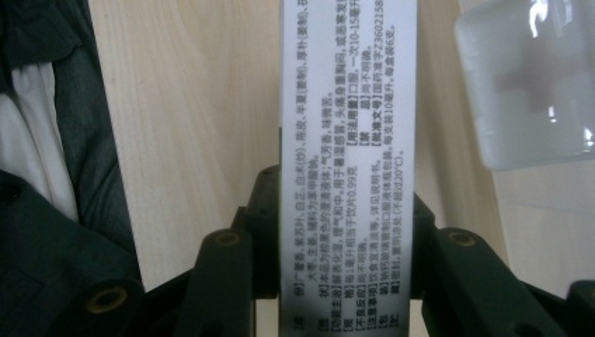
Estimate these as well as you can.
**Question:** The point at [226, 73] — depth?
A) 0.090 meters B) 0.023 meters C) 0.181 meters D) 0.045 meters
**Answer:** C

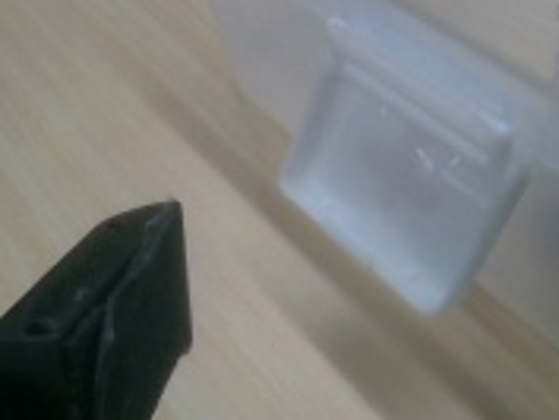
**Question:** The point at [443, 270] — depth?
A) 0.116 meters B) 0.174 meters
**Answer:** B

